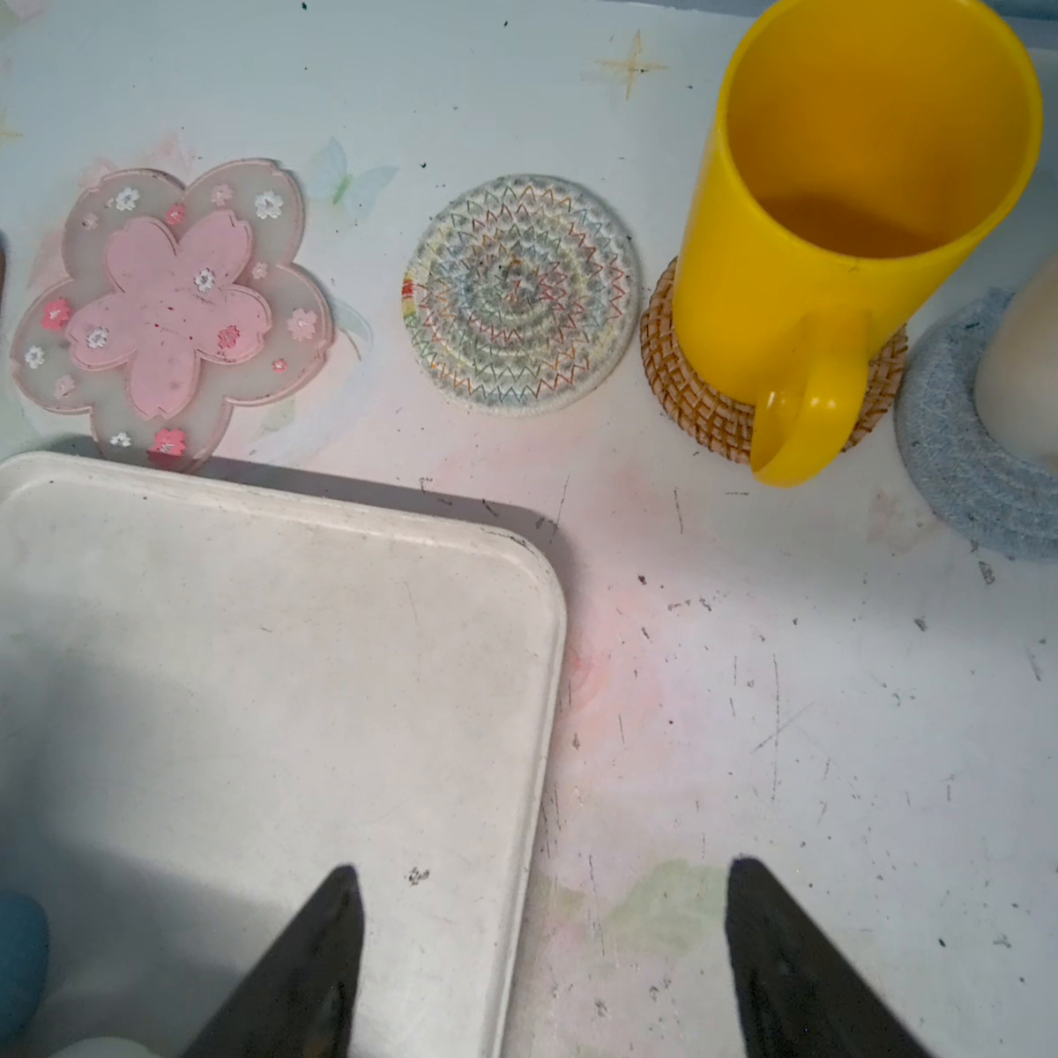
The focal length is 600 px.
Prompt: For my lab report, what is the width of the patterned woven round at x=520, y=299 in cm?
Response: 10.6

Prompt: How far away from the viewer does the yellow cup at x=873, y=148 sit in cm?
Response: 19.9

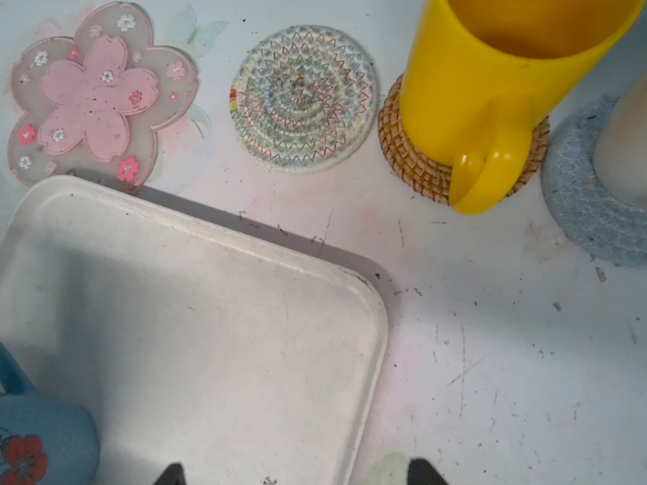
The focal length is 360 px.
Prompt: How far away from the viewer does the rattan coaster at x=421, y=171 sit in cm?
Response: 23.9

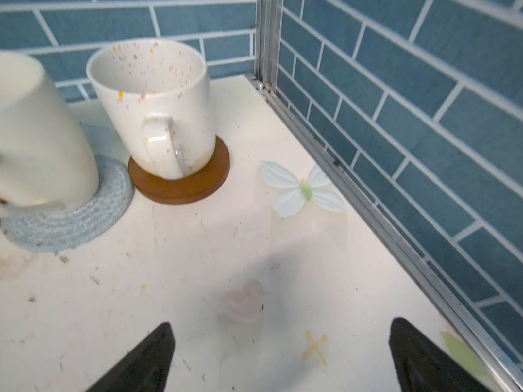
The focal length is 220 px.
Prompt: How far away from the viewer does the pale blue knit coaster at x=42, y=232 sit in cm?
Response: 19.8

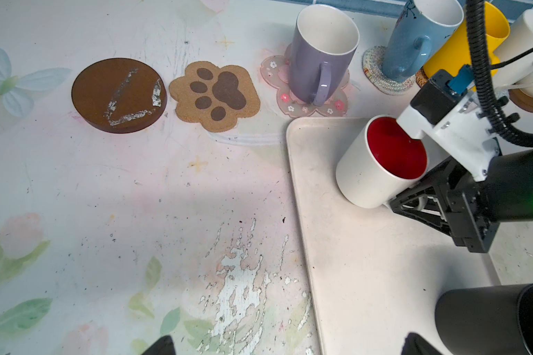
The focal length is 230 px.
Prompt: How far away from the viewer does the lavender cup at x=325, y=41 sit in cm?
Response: 35.4

